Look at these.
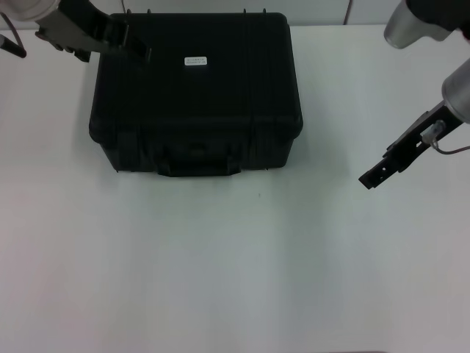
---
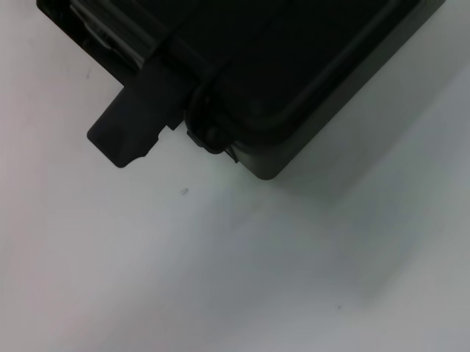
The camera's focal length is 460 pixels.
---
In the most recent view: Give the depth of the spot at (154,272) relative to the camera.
30.5 cm
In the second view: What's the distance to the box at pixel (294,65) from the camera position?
19.7 cm
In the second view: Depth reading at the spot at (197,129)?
21.6 cm
